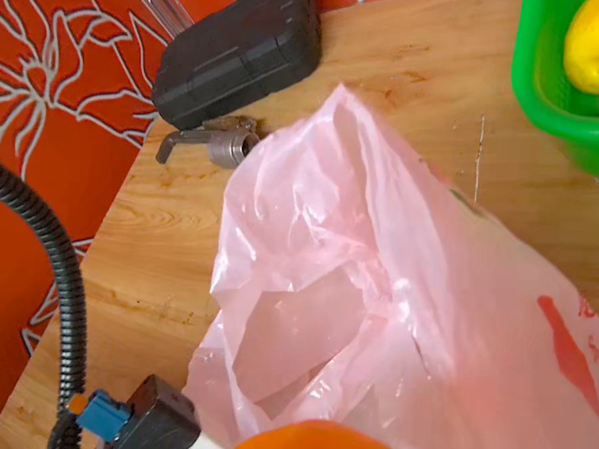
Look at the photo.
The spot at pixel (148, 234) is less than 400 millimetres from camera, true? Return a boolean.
false

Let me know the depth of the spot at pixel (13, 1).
667 millimetres.

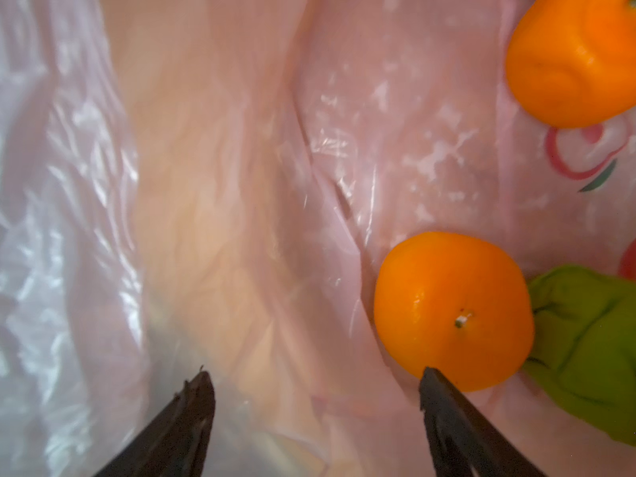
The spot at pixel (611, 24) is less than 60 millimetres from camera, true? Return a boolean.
false

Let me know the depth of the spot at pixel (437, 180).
164 millimetres.

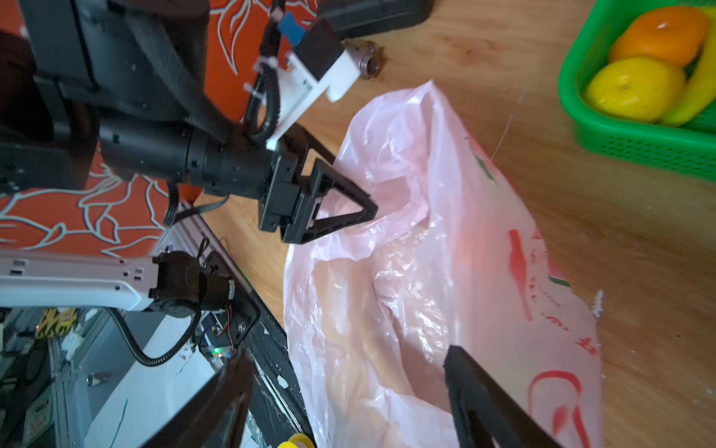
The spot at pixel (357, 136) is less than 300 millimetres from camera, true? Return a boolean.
true

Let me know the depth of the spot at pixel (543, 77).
371 millimetres.

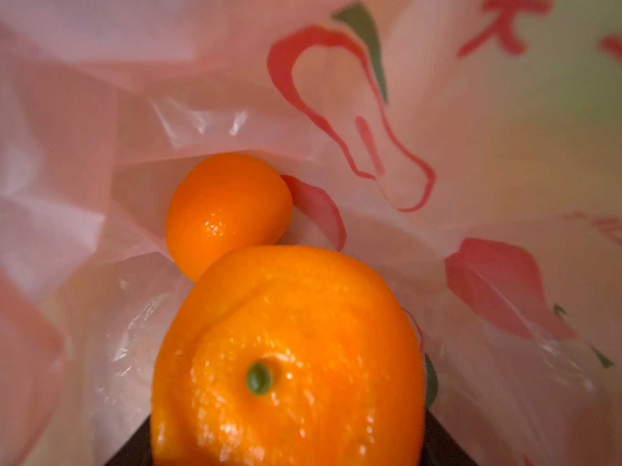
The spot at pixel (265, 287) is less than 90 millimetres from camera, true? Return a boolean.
true

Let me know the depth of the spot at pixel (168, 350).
66 millimetres.

